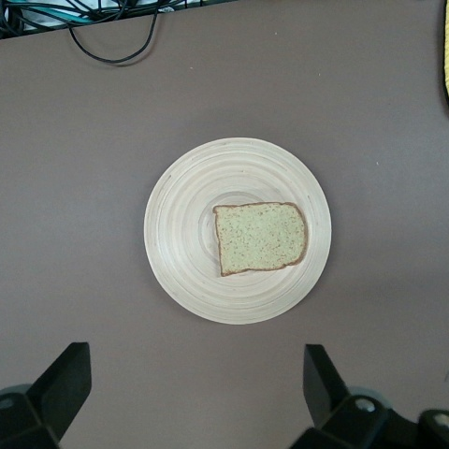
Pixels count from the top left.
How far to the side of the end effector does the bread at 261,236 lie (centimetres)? Right by 7.6 centimetres.
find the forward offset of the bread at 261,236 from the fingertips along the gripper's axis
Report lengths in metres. 0.423 metres.
